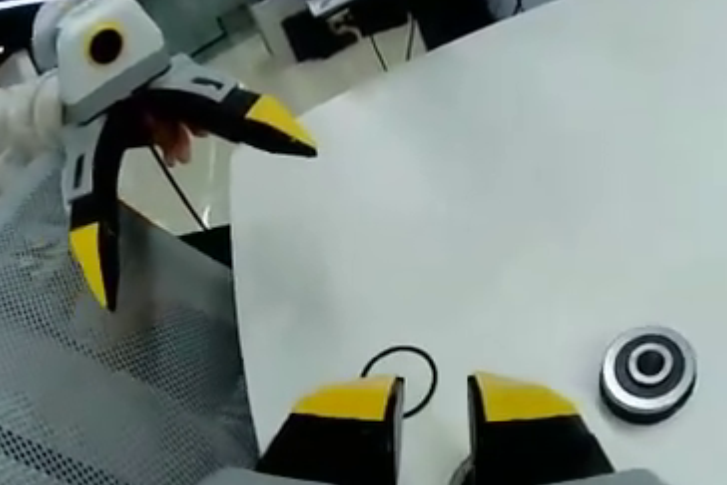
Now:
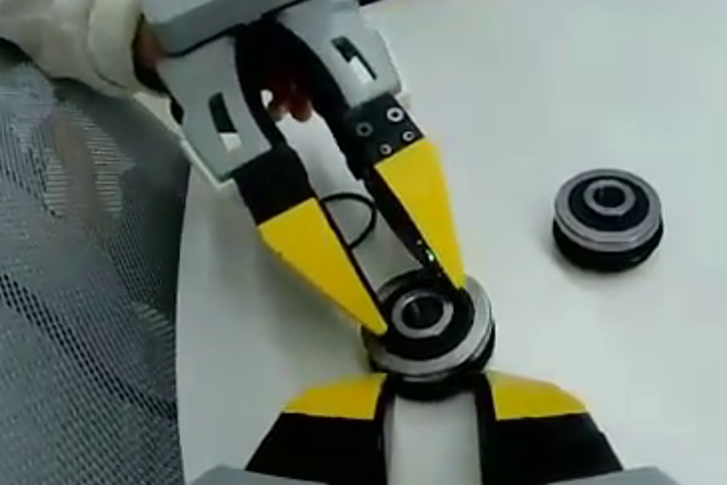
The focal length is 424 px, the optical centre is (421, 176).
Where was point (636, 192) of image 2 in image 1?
[673, 352]
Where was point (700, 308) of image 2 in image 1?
[723, 443]
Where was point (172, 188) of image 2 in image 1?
[224, 314]
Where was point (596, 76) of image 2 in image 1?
[628, 179]
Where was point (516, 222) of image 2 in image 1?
[567, 375]
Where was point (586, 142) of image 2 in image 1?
[625, 273]
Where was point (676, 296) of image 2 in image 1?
[703, 435]
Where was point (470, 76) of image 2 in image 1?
[503, 186]
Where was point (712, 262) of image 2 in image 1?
out of view
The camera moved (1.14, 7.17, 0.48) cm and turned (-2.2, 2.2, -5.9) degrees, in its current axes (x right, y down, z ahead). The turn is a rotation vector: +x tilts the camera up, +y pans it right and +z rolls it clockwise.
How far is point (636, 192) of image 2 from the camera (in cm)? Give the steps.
Match in image 1: (673, 352)
Lens distortion: too large to triangulate
Estimated depth ≈ 14.2 cm
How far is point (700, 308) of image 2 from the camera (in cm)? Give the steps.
Match in image 1: (723, 443)
Lens distortion: too large to triangulate
Estimated depth ≈ 11.8 cm
